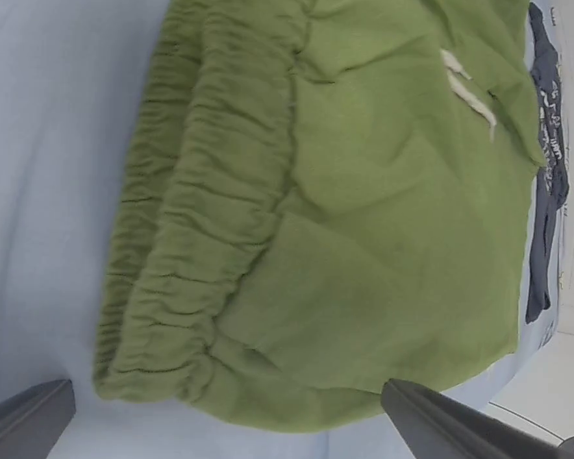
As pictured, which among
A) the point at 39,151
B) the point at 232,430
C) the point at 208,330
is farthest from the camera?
the point at 232,430

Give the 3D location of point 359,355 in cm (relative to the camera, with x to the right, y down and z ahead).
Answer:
(3.0, 4.9, 13.0)

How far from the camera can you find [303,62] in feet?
0.33

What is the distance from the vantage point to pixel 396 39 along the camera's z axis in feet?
0.40

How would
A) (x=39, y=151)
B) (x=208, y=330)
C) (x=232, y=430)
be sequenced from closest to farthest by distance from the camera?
(x=39, y=151) < (x=208, y=330) < (x=232, y=430)

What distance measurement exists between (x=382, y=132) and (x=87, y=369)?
124 millimetres

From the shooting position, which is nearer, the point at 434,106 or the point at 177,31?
the point at 177,31

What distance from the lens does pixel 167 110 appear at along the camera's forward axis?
0.09m

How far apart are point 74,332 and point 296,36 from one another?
0.11m

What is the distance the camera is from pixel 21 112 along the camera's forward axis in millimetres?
66

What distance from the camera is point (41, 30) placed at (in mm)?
66

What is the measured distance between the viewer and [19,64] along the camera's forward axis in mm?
64

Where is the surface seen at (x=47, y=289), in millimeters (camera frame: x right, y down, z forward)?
(-62, 16, 73)

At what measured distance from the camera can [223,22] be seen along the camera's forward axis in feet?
0.28

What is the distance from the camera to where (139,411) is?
92 mm

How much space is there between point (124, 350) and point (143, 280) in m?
0.02

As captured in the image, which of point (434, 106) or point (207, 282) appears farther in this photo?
point (434, 106)

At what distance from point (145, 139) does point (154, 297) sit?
0.139ft

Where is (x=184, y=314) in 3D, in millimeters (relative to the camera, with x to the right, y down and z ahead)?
(-26, 22, 84)

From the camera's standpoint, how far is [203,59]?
0.08 m

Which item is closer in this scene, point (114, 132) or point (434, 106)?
point (114, 132)

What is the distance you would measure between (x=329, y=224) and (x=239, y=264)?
31 mm

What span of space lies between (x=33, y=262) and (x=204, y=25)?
8.1cm
